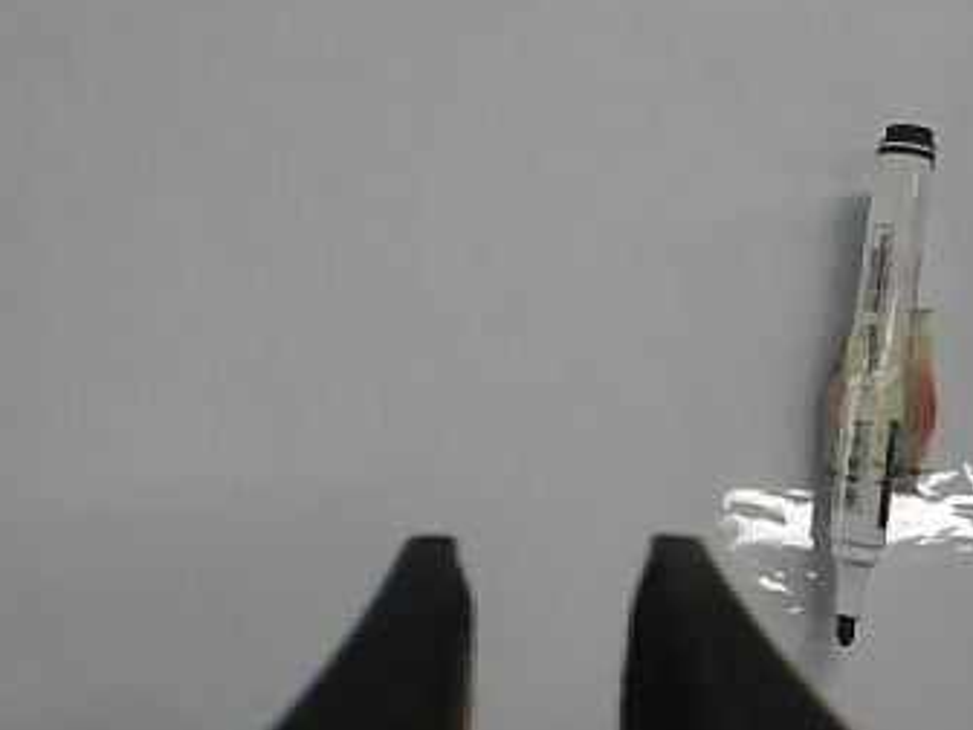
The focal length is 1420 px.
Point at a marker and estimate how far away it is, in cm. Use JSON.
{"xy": [870, 383], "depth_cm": 37.5}
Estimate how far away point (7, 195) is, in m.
0.417
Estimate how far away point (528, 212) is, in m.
0.409
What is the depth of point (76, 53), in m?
0.425
